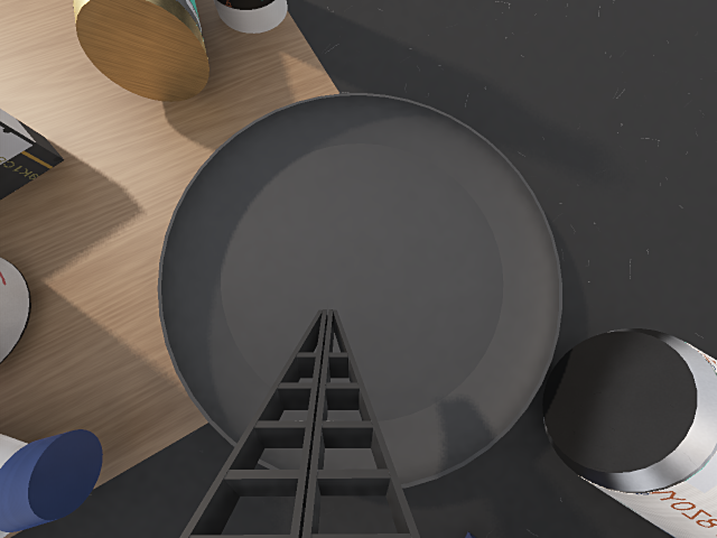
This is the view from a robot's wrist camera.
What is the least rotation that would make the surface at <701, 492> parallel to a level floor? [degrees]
34
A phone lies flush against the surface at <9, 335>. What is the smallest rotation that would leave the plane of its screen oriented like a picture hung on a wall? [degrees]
0
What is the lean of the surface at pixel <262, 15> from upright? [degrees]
0
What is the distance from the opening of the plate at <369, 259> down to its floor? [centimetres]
1.7
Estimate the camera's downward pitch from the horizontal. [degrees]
77
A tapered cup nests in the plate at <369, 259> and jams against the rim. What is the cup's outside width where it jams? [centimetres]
21.4
